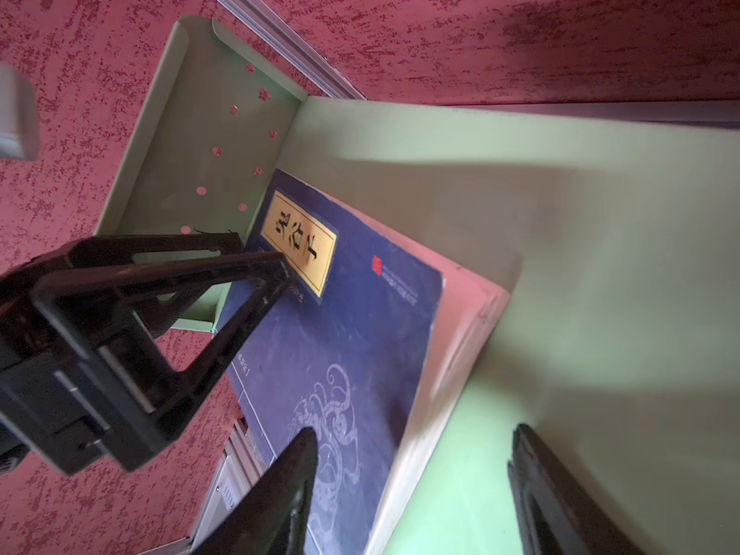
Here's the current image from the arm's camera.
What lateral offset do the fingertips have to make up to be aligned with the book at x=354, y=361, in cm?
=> 2.2 centimeters left
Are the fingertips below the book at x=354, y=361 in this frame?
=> yes
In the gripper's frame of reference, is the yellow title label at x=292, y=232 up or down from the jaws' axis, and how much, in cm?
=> 2.8 centimeters up
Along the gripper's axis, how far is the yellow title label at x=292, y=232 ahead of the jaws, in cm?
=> 10.5 centimeters
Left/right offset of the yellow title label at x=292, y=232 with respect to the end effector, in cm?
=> 6.8 centimeters left
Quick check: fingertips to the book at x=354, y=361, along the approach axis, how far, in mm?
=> 29 millimeters
